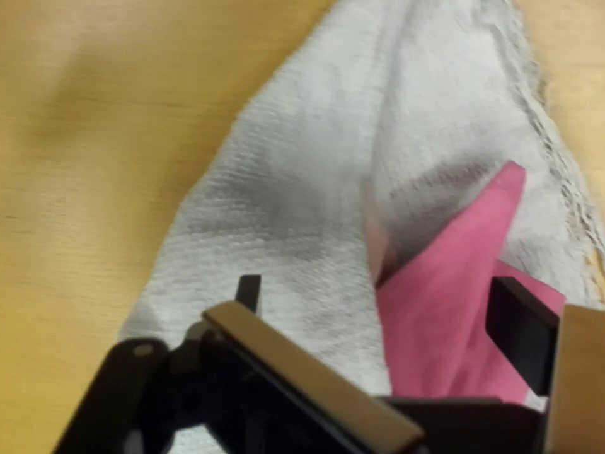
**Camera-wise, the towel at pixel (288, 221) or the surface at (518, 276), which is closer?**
towel at pixel (288, 221)

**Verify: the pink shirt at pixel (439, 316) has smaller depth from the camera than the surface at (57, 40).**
yes

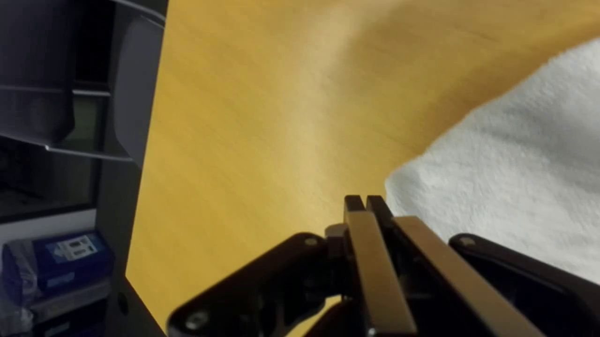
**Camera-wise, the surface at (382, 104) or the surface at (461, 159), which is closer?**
surface at (461, 159)

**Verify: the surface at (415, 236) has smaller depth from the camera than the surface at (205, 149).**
yes

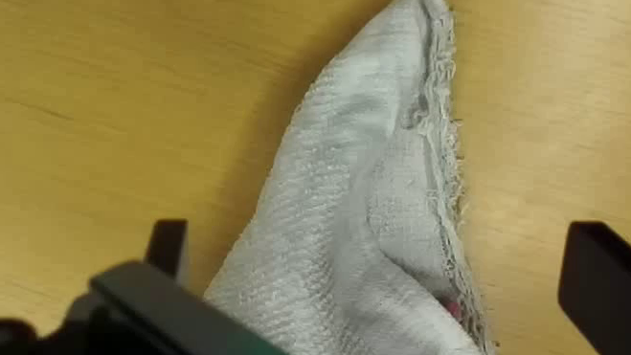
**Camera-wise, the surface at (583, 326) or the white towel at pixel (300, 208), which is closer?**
surface at (583, 326)

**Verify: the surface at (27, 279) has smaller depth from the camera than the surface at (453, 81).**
no

